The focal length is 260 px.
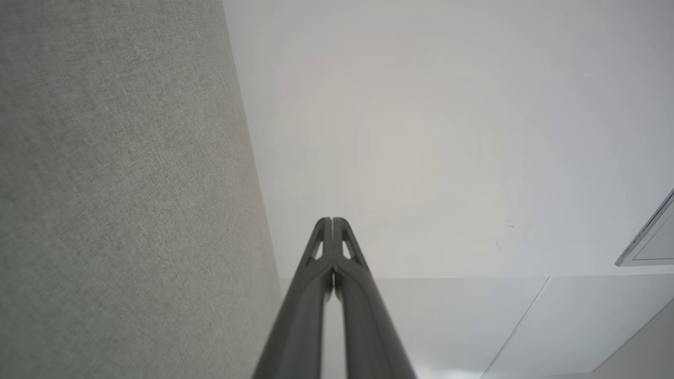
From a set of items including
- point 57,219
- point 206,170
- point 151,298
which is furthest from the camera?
point 206,170

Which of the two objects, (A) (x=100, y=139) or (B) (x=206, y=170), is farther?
(B) (x=206, y=170)

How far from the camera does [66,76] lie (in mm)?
115

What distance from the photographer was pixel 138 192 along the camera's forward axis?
15.7 cm

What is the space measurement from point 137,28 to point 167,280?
0.562 ft

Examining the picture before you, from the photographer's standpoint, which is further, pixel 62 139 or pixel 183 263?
pixel 183 263

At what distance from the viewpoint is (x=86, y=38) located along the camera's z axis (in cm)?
12.5

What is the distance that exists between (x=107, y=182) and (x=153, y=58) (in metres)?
0.09

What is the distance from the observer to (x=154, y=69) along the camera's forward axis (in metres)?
0.17

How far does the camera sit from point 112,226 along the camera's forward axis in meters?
0.14

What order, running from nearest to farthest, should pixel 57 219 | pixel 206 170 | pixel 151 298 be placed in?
1. pixel 57 219
2. pixel 151 298
3. pixel 206 170

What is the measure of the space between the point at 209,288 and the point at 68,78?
182 mm

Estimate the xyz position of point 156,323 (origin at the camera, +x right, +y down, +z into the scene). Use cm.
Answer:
(-11.9, 9.4, 16.8)

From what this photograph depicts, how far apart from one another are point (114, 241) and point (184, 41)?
0.17 m

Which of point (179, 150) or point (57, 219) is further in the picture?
point (179, 150)

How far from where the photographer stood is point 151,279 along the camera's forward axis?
165 mm

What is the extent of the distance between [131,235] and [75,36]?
4.33 inches

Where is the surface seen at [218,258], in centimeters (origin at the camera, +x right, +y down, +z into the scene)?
(-11.0, 7.1, 24.2)

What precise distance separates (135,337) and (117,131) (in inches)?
4.92

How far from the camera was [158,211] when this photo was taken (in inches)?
6.79

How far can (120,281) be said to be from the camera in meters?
0.14

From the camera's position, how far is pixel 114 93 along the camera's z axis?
0.463ft

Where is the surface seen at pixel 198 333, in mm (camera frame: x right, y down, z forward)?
(-113, 124, 208)
